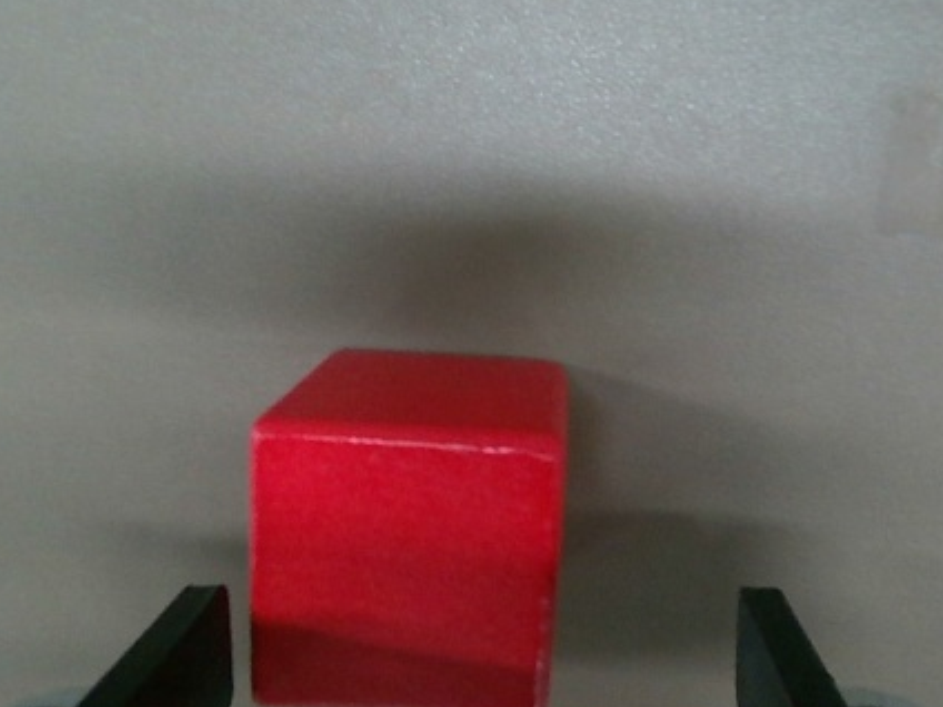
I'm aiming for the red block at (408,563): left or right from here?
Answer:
Left.
